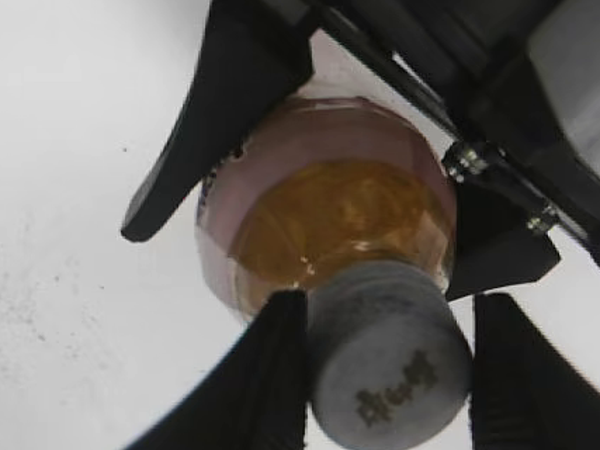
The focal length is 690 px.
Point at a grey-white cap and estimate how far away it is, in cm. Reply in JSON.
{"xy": [387, 378], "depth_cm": 10.6}
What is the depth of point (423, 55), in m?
0.130
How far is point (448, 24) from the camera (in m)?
0.125
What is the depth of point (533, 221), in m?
0.169
